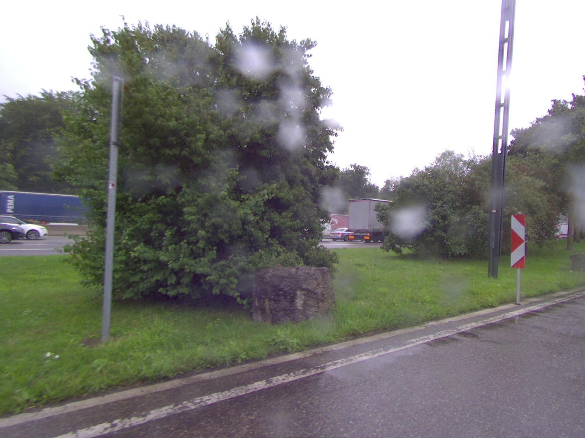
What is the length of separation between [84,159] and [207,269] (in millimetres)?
2409

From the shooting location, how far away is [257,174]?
23.9 feet

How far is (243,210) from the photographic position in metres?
5.27

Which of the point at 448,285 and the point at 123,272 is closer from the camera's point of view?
the point at 123,272

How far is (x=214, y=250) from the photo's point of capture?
19.4 ft

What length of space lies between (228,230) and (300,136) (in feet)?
7.76

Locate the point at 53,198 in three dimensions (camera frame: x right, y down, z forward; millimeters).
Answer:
(-27363, -2257, 41986)

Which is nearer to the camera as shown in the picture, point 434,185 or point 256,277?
point 256,277

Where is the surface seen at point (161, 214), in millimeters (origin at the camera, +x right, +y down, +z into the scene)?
(-2138, -70, 5945)

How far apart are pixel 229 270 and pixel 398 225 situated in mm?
10335

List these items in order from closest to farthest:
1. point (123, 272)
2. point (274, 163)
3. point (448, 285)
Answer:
point (123, 272)
point (274, 163)
point (448, 285)

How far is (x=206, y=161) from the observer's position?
5.26 m

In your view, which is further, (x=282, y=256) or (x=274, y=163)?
(x=274, y=163)

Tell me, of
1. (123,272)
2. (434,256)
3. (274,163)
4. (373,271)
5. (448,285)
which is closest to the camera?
(123,272)

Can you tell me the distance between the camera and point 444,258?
44.1ft

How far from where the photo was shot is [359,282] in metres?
7.81

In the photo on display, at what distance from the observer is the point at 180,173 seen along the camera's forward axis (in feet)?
18.7

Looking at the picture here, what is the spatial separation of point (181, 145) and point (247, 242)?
1.76 meters

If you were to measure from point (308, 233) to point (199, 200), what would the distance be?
307cm

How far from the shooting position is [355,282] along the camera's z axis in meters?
7.86

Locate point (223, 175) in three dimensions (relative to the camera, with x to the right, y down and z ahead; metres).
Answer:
(-1.02, -0.61, 5.33)

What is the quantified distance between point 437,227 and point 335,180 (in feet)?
24.4

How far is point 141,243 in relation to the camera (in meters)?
6.07
